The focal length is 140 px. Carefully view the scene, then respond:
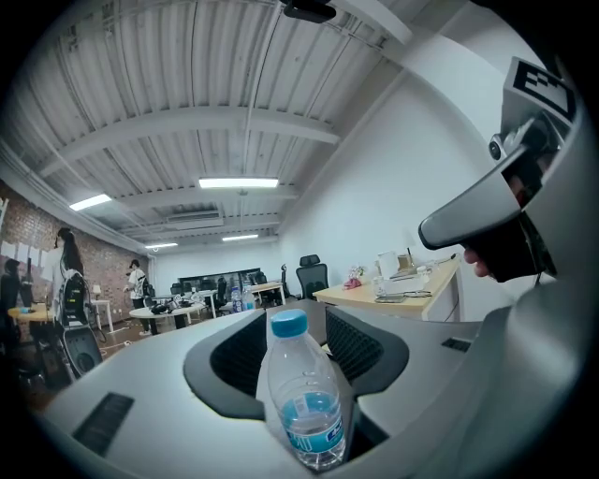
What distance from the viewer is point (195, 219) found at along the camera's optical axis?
10.494 feet

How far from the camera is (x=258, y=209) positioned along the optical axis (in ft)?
14.255

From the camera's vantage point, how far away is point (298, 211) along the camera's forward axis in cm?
375.6

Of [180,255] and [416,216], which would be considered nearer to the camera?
[416,216]

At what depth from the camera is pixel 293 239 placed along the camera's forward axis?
4218 millimetres

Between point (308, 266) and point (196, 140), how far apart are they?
2696 mm

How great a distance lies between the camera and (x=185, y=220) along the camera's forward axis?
308.4cm

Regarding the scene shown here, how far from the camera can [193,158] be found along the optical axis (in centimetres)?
188.6

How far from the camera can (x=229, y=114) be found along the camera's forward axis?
1.255 m

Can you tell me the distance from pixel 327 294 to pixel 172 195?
11.091 feet

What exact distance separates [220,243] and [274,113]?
4298 millimetres

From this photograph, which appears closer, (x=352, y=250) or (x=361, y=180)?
(x=361, y=180)

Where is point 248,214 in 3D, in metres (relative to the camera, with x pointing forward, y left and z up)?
(4.516, 1.642, 0.735)

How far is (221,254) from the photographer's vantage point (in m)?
4.521

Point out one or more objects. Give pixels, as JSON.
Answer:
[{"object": "upright clear blue-capped plastic bottle", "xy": [301, 394]}]

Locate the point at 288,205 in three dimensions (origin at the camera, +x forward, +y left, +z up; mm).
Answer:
(4149, 273, 943)

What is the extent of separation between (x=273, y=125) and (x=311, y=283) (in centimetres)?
232.8

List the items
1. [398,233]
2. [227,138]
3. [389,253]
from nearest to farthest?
[389,253], [398,233], [227,138]
